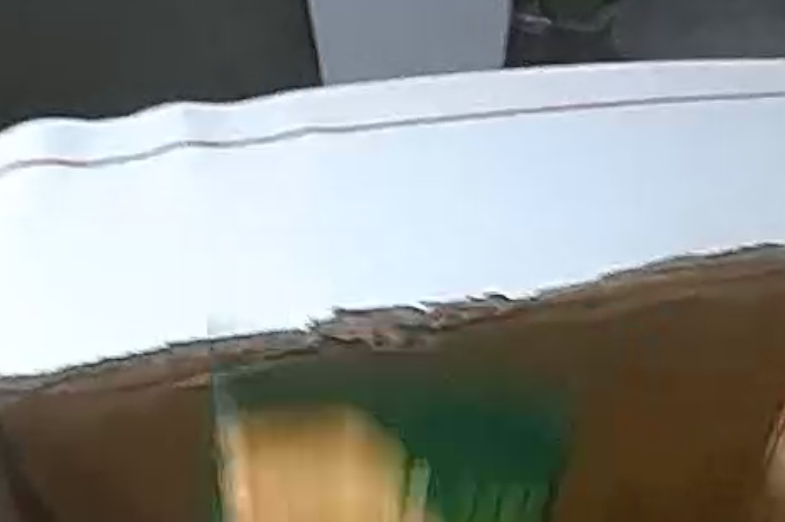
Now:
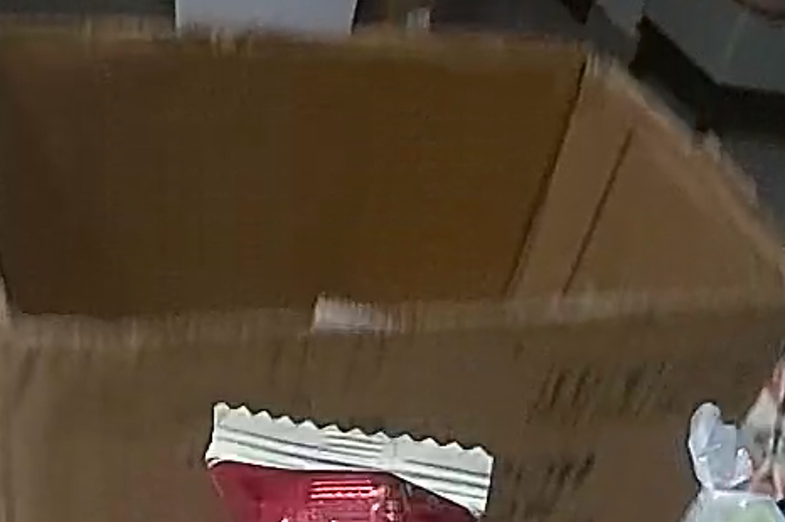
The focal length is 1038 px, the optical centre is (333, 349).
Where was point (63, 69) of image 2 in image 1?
[136, 424]
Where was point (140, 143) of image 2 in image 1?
hidden
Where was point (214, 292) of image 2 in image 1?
out of view
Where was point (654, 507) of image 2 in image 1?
out of view
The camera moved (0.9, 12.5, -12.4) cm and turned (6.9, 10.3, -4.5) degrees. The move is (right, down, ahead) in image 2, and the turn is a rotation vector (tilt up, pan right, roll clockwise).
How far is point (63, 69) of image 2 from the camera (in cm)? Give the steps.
Same point in image 1: (136, 424)
Lens distortion: too large to triangulate
Estimated depth ≈ 31.7 cm
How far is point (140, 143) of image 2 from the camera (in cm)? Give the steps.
Same point in image 1: hidden, so can't triangulate
Estimated depth ≈ 34.6 cm
